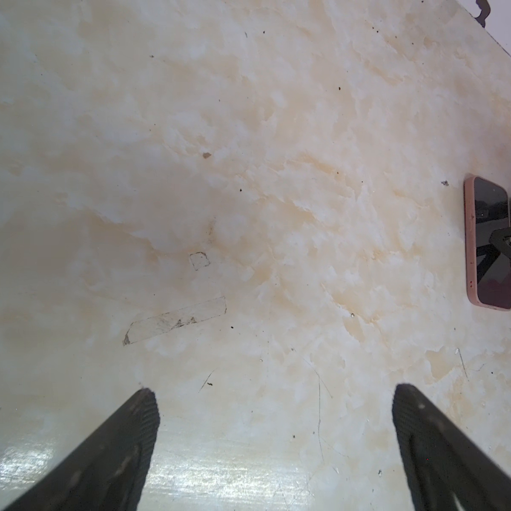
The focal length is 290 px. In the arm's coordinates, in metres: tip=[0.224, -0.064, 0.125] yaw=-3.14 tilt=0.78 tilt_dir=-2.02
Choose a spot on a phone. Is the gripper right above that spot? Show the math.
Phone: pixel (489, 274)
Where the gripper would land: (204, 358)
Error right in the image ≈ 0.325 m
Error up in the image ≈ 0.069 m
Image right, in the arm's axes = (cos(yaw), sin(yaw)) = (cos(-3.14), sin(-3.14)) = (-1.000, -0.002)
Image up, in the arm's axes = (-sin(yaw), cos(yaw)) = (0.002, -1.000)
Move = error right × image right + error up × image up = 0.325 × (-1.000, -0.002) + 0.069 × (0.002, -1.000) = (-0.325, -0.070) m
Target = tip + move = (0.224, -0.064) + (-0.325, -0.070) = (-0.101, -0.134) m
Distance to move = √((-0.325)² + (-0.070)²) = 0.332 m
Lined up (within 0.02 m)? 0.332 ≥ 0.02, so no
